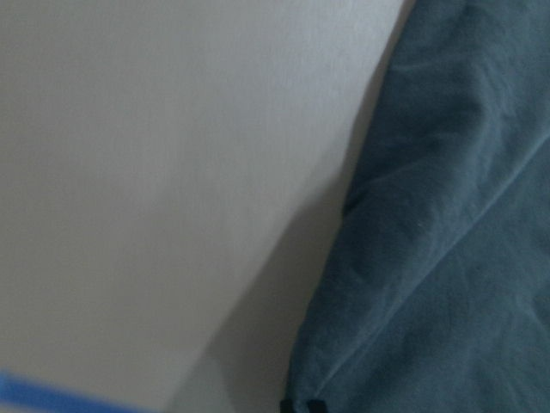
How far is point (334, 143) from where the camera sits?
0.183 m

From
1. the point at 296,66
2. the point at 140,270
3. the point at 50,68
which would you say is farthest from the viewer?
the point at 296,66

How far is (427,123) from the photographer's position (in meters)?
0.195

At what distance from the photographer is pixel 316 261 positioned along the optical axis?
18.4 cm

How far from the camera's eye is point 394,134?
19.3 cm

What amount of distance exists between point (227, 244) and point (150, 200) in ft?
0.116

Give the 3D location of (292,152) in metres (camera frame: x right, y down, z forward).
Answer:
(0.007, -0.024, 0.173)

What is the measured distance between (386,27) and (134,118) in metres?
0.125

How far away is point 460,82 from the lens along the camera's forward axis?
0.654 ft

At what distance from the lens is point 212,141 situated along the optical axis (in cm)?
15.6

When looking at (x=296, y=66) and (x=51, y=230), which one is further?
(x=296, y=66)

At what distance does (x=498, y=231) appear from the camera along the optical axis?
0.236m

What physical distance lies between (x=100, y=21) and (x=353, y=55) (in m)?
0.106

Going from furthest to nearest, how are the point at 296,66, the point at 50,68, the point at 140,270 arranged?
the point at 296,66 → the point at 140,270 → the point at 50,68

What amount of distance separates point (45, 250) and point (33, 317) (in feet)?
0.075

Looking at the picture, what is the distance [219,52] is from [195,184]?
5.2 cm

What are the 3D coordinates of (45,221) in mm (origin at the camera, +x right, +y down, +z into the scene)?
(-76, 4, 132)

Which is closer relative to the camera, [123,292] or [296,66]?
[123,292]

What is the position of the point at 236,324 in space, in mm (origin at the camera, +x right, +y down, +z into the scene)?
(-16, 49, 169)

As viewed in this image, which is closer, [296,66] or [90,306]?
[90,306]

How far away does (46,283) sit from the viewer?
13.5 cm

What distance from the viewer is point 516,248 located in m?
0.245

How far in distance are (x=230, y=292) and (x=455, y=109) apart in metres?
0.139
